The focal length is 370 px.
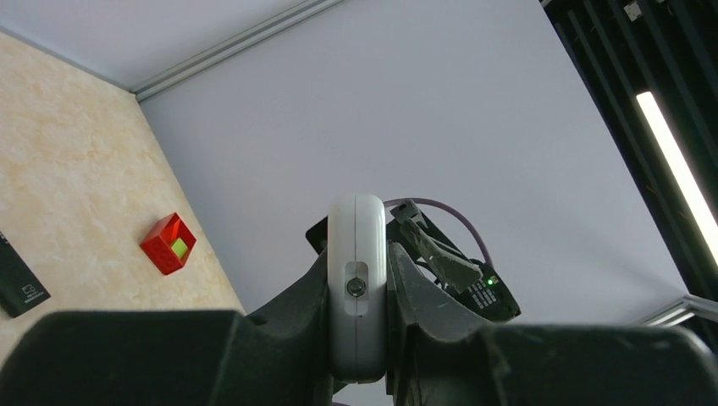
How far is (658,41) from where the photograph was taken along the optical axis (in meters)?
1.939

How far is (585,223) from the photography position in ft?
2.828

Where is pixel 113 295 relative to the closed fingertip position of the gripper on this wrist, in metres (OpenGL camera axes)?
(-0.313, -0.096, -0.300)

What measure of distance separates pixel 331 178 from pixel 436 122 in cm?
27.7

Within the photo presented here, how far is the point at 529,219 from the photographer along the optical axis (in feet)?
2.817

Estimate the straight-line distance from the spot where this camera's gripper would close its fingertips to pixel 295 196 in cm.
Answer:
71.2

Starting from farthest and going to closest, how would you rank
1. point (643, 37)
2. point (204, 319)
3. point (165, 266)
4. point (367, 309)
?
point (643, 37) → point (165, 266) → point (367, 309) → point (204, 319)

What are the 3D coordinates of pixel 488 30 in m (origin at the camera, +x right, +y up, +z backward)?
(0.291, 0.404, -0.853)

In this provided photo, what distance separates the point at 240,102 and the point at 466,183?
1.820 ft

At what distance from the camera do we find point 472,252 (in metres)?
0.851

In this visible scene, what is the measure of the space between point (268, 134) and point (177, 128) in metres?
0.210

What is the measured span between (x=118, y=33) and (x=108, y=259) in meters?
0.417

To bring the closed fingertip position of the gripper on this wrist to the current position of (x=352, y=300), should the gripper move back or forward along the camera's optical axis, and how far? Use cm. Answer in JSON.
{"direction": "back", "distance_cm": 5.1}

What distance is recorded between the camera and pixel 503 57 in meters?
0.854

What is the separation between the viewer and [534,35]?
0.856 m

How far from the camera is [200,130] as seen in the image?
2.741 ft

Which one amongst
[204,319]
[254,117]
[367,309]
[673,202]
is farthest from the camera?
[673,202]

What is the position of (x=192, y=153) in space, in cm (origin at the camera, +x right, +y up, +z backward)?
(-39.5, 11.4, -83.5)

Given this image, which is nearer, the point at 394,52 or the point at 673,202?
the point at 394,52

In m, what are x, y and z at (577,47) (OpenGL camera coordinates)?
(1.446, 1.060, -2.470)

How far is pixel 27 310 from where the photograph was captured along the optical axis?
0.328 meters

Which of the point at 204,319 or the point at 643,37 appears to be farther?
the point at 643,37

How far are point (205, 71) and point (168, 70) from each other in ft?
0.256

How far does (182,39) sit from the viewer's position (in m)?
0.740

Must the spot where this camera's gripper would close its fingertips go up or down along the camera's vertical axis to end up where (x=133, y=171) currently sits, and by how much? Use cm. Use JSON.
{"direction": "up", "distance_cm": 7.5}

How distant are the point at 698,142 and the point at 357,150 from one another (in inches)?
83.85
